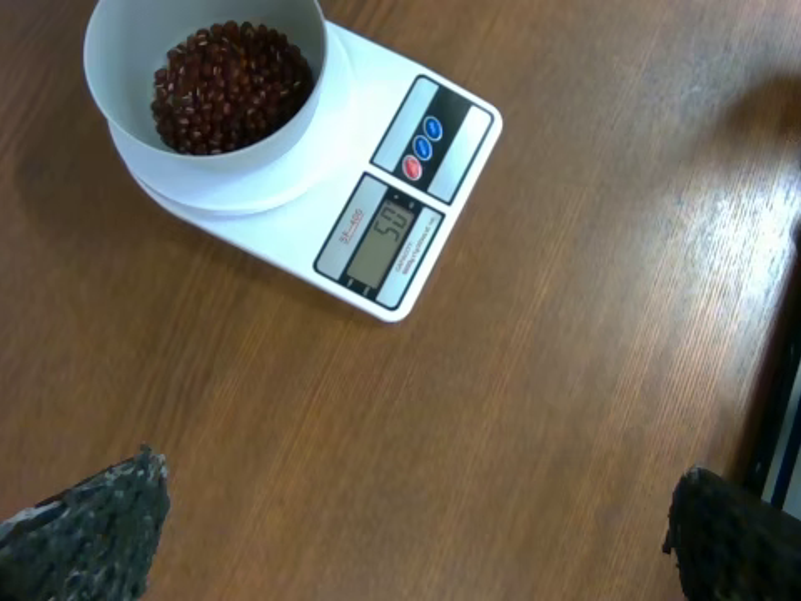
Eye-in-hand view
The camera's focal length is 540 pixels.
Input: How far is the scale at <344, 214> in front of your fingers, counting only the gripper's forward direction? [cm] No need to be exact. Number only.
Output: 24
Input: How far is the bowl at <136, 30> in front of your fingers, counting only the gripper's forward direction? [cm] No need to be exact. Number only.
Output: 25
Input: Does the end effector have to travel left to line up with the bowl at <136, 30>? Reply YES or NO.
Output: YES
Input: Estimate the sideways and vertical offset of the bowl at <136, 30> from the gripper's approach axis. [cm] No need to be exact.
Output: left 16, then up 8
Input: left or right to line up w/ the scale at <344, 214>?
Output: left
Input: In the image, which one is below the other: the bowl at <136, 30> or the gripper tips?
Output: the gripper tips
